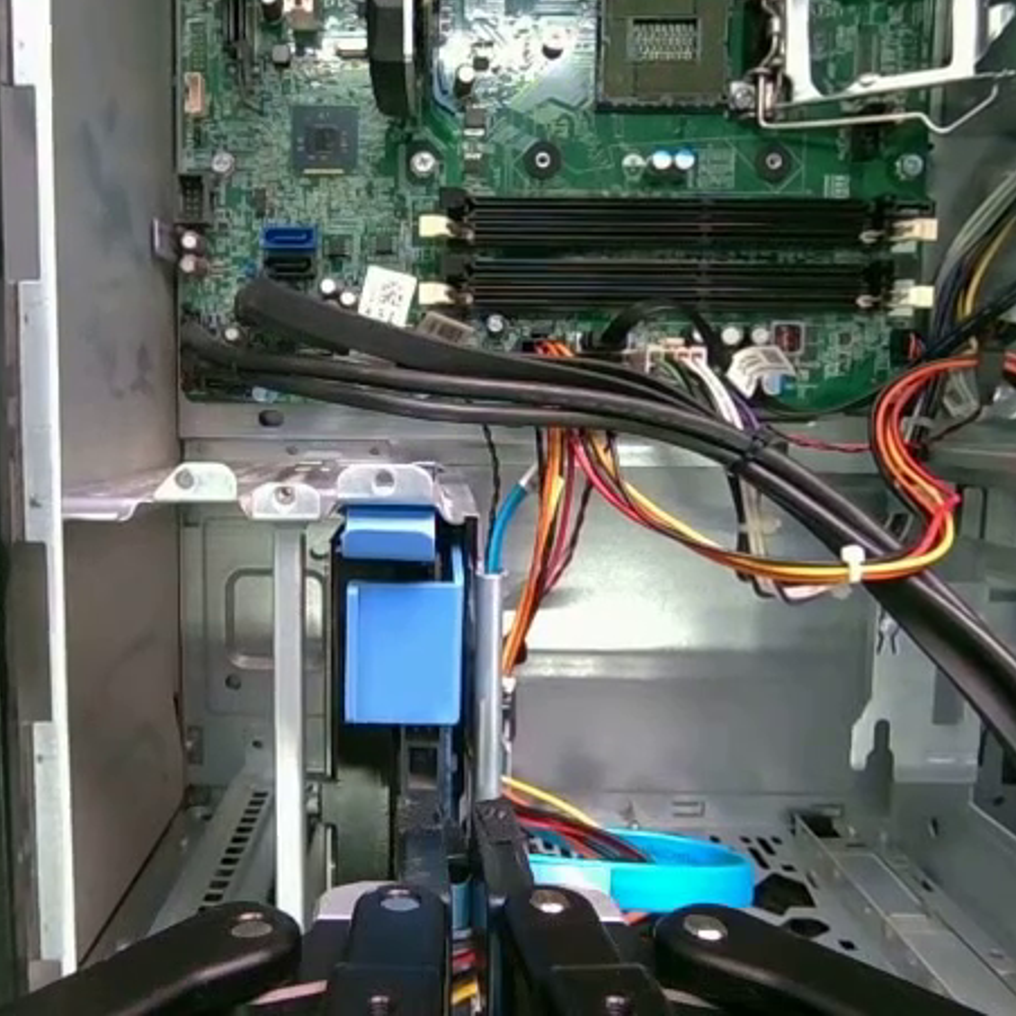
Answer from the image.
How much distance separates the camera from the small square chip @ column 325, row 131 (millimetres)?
Roughly 291 millimetres.

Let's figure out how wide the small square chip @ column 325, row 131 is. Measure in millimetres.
Roughly 21 millimetres.

